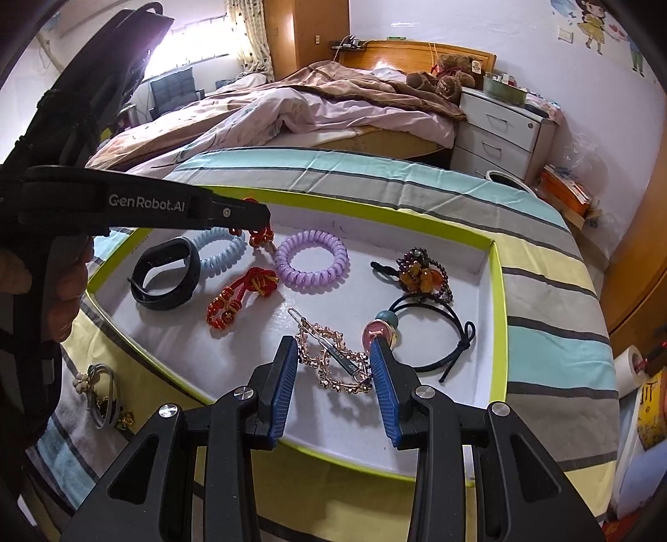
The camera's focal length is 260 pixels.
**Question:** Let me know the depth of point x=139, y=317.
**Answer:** It's roughly 15.4cm from the lens.

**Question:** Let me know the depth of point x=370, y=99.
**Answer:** It's roughly 81.6cm from the lens.

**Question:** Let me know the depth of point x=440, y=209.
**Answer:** It's roughly 22.8cm from the lens.

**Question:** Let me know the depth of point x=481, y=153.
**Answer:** It's roughly 91.2cm from the lens.

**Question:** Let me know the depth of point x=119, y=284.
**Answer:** It's roughly 16.8cm from the lens.

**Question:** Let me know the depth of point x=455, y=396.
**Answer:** It's roughly 11.7cm from the lens.

